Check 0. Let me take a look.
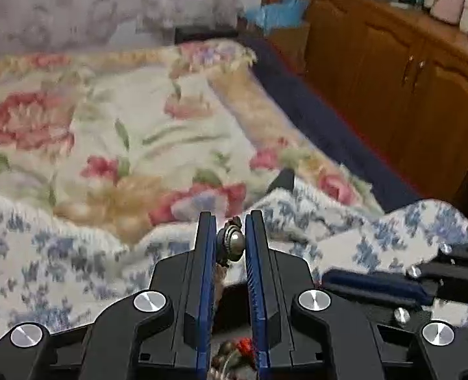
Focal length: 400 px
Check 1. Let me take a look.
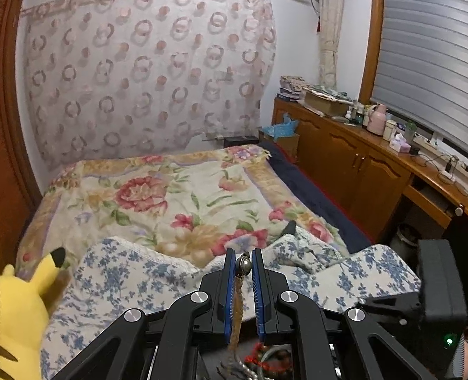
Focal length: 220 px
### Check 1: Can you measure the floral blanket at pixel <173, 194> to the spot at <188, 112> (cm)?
114 cm

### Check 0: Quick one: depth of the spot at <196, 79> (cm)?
122 cm

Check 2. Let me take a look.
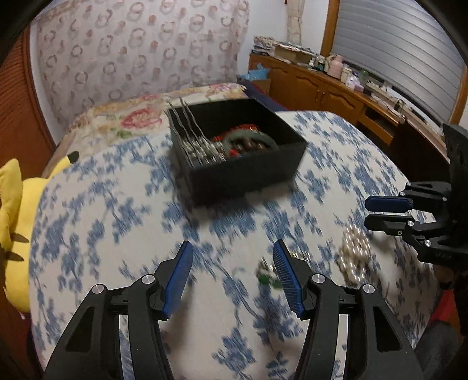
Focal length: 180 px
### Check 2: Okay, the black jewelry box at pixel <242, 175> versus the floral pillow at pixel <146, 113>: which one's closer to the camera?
The black jewelry box

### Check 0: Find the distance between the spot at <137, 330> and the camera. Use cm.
8 cm

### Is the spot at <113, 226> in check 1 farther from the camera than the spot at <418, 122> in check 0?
No

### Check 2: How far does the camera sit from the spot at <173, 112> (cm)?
21 cm

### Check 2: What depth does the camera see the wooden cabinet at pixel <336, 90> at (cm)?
105 cm

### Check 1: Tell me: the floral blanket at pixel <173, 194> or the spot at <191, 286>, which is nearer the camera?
The spot at <191, 286>

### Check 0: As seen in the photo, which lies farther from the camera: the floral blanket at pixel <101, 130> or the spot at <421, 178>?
The spot at <421, 178>

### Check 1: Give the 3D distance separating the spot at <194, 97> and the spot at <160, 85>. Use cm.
33 cm

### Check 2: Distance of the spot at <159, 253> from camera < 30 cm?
Yes

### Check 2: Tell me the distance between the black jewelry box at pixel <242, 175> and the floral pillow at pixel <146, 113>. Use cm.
102 cm

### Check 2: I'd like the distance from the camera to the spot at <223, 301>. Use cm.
13 cm

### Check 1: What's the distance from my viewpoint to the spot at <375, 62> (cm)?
135 cm

